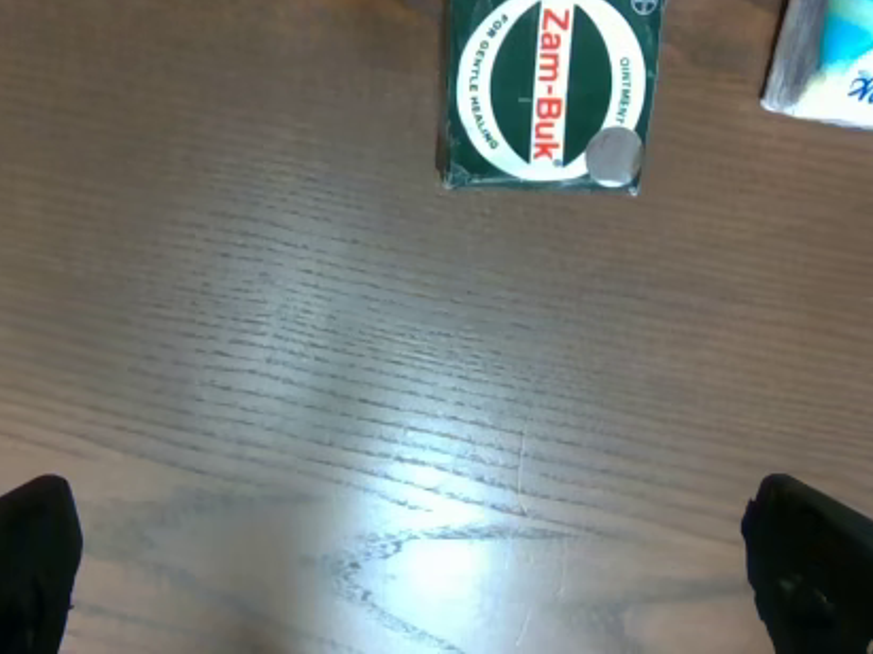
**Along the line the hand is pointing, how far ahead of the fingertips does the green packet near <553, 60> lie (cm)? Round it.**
The forward offset of the green packet near <553, 60> from the gripper's fingertips along the approach axis is 13 cm.

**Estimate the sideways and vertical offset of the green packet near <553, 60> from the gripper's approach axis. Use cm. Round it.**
The sideways and vertical offset from the gripper's axis to the green packet near <553, 60> is 4 cm right and 4 cm up.

